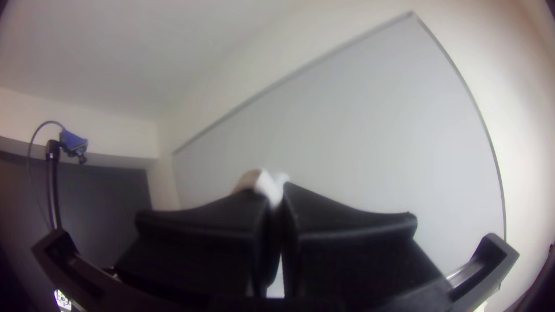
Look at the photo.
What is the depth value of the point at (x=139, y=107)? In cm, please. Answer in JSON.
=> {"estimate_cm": 126.6}
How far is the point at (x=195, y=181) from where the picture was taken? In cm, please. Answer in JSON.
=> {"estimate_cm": 117.0}
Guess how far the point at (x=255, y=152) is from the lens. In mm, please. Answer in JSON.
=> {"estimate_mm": 977}
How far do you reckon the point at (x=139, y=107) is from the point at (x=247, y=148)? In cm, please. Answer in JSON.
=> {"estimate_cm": 100.5}
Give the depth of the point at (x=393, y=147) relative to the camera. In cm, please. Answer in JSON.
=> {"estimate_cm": 69.0}
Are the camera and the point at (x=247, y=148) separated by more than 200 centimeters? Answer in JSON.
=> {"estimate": false}
